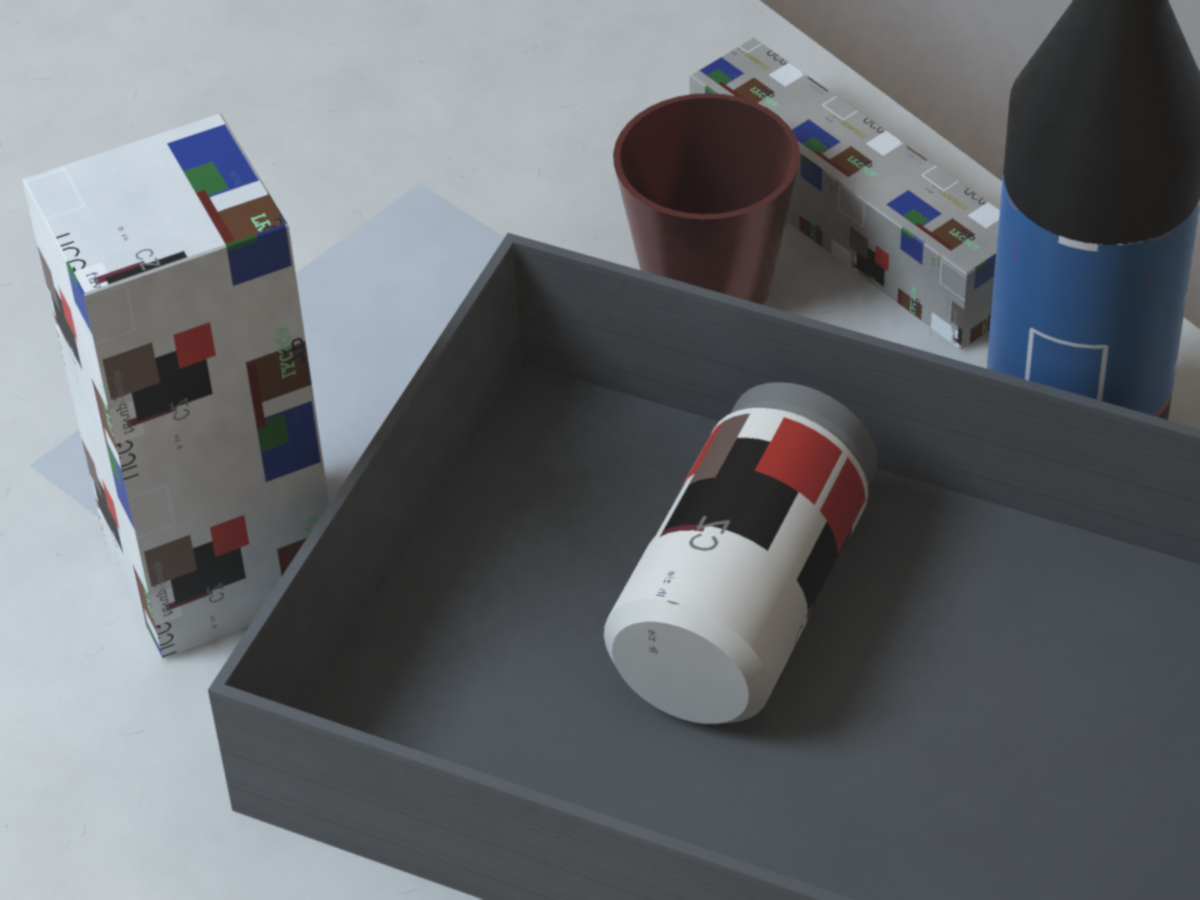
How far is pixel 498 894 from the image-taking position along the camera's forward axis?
45.72 inches

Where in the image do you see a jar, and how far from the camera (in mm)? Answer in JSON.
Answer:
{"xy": [743, 555], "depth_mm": 1187}

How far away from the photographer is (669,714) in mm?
1220

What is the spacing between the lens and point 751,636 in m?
1.172

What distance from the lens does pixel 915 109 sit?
1910 mm

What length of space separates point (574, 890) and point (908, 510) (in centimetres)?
24.4

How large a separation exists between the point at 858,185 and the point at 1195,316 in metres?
0.482

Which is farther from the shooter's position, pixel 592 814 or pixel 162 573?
pixel 162 573

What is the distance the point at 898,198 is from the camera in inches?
53.17

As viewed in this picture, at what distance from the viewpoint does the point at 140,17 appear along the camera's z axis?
152.2 centimetres

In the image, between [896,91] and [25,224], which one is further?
[896,91]

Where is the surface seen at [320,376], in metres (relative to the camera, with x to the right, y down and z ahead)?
(-0.121, -0.032, 1.354)

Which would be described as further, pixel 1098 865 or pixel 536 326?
pixel 536 326

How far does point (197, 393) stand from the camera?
115.8 centimetres

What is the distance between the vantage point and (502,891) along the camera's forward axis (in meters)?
1.158

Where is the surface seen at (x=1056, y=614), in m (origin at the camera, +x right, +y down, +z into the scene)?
(0.182, 0.065, 1.248)

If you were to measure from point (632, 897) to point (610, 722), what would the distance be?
0.110 m

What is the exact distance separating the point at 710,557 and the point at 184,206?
23.7 centimetres
